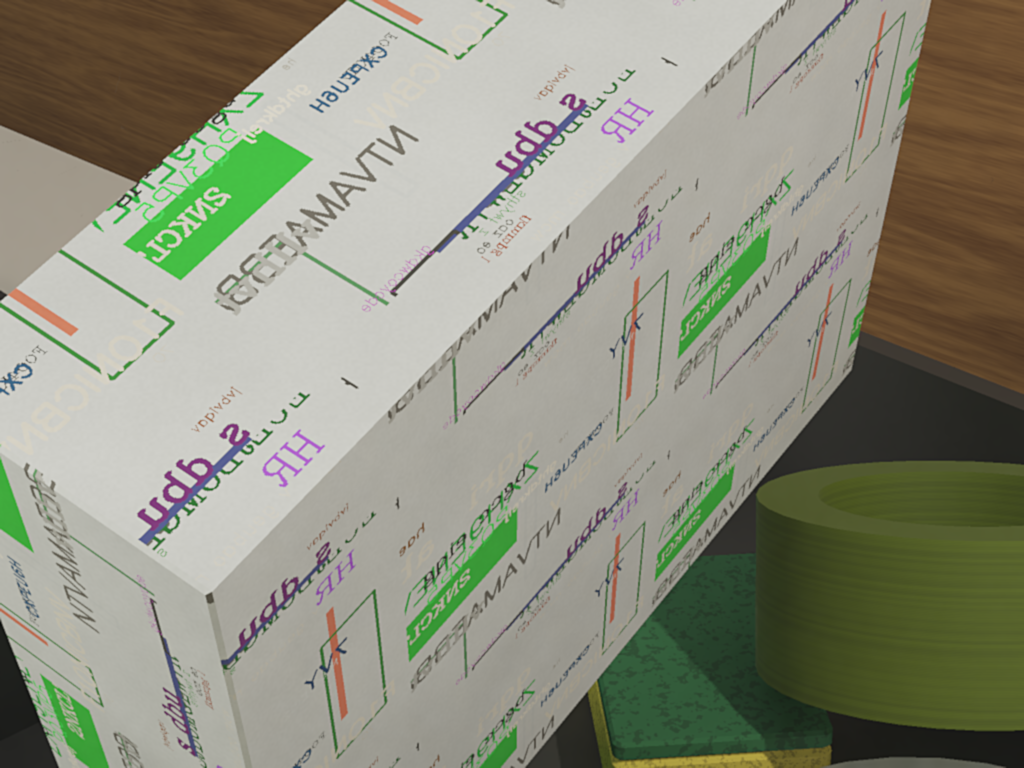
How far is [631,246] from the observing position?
365 millimetres

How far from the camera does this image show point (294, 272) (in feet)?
1.085

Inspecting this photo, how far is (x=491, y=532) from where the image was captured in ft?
1.243

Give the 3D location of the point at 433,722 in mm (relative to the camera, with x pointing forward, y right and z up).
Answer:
(406, -15, -66)

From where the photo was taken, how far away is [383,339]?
323 millimetres

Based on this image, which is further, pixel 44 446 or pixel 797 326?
pixel 797 326

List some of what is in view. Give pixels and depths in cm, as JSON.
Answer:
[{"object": "sponge", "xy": [703, 685], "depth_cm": 58.4}]

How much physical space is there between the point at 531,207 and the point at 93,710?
12.4 cm

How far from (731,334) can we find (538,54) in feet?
0.334

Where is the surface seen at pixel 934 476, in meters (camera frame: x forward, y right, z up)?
(0.602, 0.122, -0.027)

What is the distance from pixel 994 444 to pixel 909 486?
0.181 feet

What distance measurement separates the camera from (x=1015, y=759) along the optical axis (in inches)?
23.43

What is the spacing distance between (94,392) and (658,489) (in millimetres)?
167

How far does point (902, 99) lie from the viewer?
0.458m

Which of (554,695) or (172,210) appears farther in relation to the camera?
(554,695)

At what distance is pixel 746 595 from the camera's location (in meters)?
0.624

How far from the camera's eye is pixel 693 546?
0.501 metres

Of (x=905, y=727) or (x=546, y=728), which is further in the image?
(x=905, y=727)
